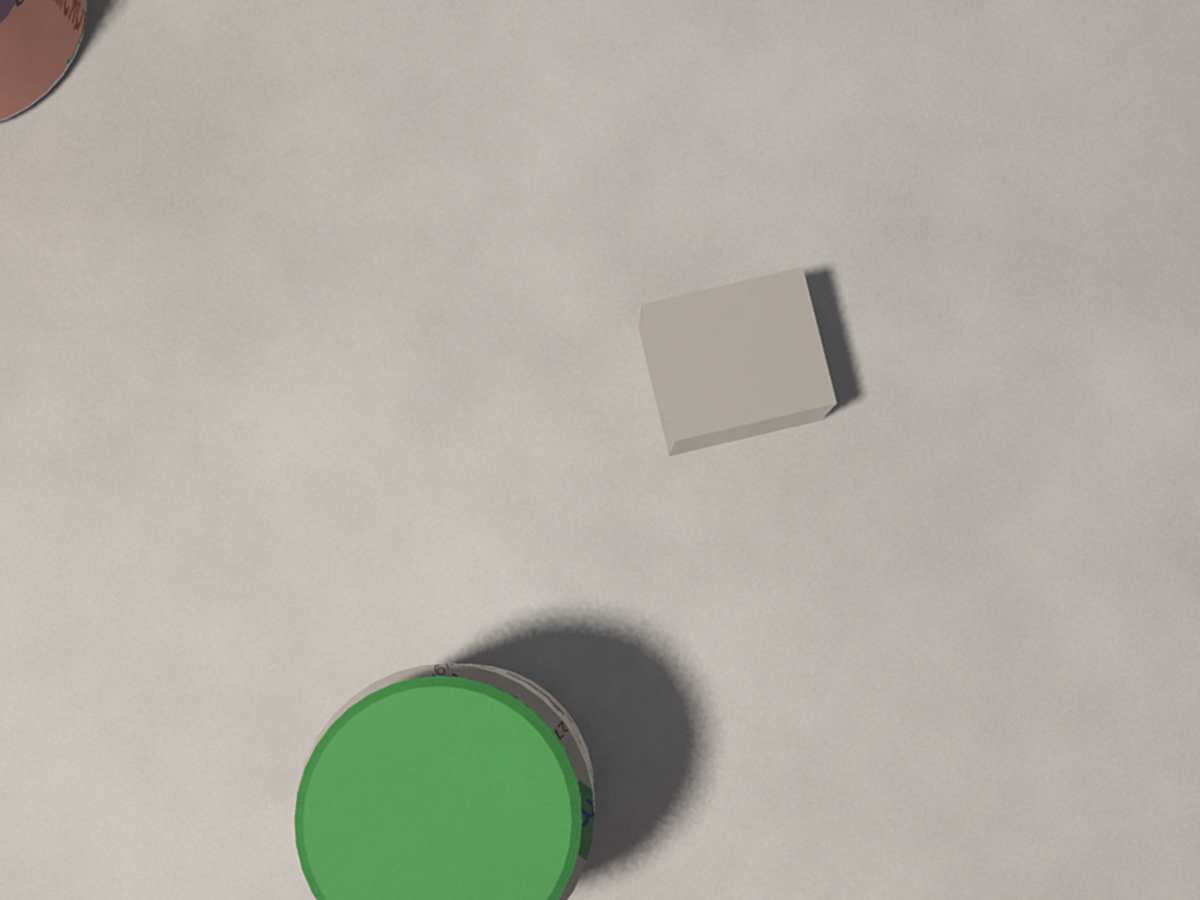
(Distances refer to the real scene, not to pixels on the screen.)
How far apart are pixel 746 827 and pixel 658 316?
0.417 feet

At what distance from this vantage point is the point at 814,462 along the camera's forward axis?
51.4 centimetres

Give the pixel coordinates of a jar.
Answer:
(446, 791)

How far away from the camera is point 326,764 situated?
0.399 metres

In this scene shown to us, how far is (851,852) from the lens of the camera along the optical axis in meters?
0.504

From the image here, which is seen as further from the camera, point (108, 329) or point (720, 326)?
point (108, 329)

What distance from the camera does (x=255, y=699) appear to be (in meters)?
0.508

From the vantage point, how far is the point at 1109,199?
0.521 metres

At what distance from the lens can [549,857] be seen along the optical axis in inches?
15.66

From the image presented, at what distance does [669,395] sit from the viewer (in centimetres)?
48.1

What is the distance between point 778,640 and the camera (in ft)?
1.672

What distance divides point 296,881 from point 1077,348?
0.767ft

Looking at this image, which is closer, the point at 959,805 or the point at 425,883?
the point at 425,883

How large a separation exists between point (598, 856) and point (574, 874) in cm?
8.9

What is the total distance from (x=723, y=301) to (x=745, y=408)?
2.6 centimetres

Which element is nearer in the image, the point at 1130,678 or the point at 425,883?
the point at 425,883

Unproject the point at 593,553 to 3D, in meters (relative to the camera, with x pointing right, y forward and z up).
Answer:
(-0.002, 0.512, -0.026)

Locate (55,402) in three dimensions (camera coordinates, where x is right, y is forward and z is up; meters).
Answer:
(-0.136, 0.515, 0.012)
